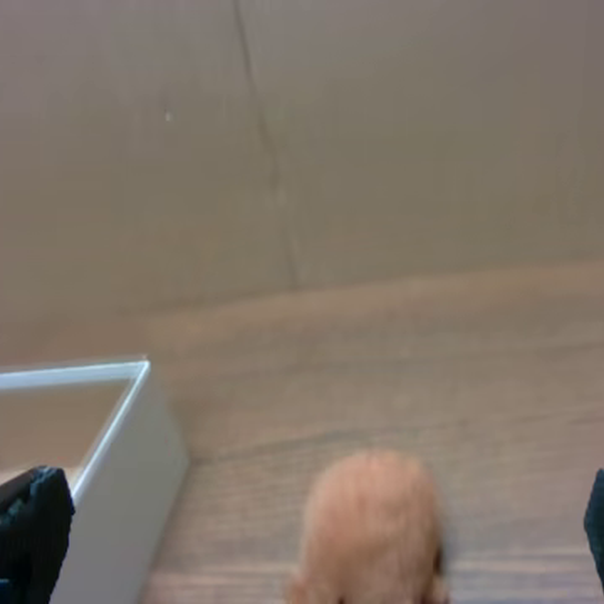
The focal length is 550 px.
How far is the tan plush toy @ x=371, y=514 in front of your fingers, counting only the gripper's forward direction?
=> 13.4 centimeters ahead.
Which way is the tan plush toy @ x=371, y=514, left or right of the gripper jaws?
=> Easy: right.
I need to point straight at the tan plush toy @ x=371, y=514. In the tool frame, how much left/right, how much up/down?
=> Go 2.5 centimeters to the right and 14.2 centimeters down.
